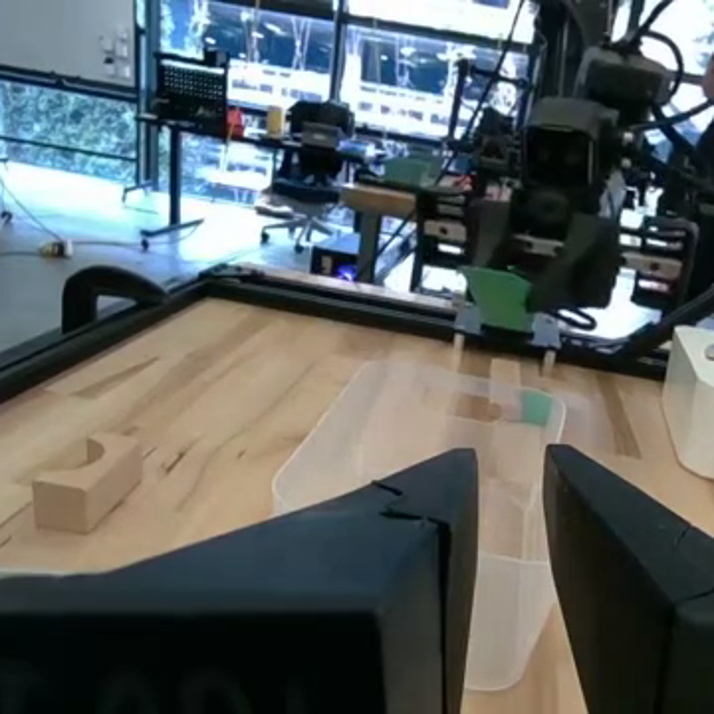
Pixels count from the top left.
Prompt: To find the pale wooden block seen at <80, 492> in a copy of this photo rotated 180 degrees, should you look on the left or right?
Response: Right

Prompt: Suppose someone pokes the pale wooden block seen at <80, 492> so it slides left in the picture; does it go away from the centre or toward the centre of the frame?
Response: Away from the centre

